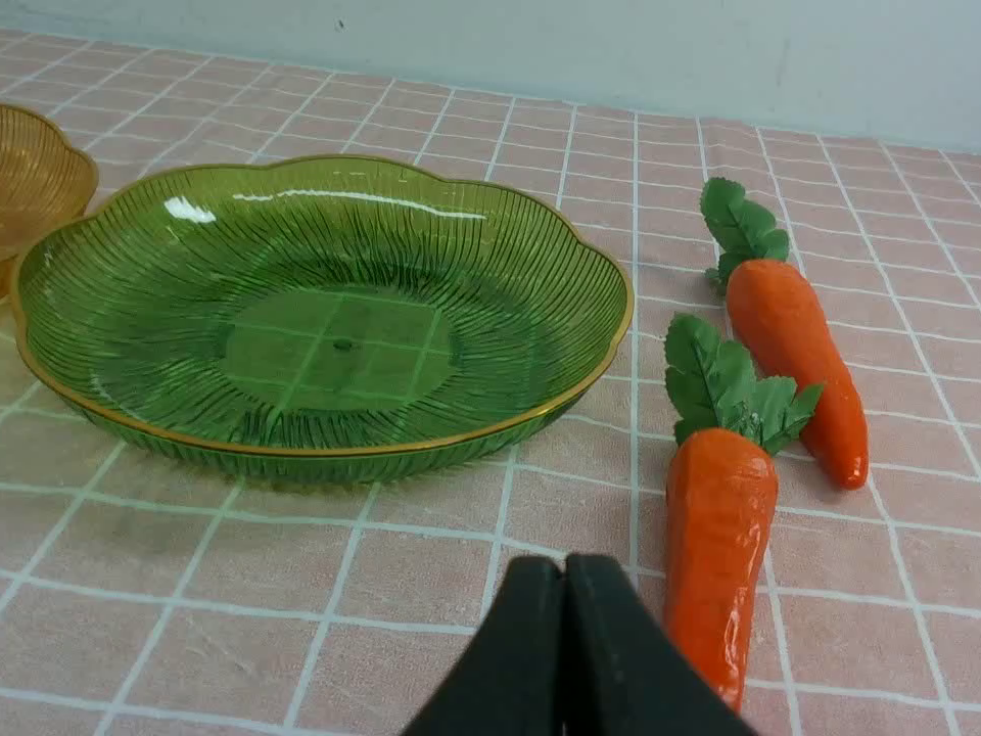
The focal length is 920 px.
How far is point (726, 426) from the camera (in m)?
0.35
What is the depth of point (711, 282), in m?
0.52
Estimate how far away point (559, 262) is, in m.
0.46
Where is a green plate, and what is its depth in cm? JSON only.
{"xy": [324, 318], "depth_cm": 43.8}
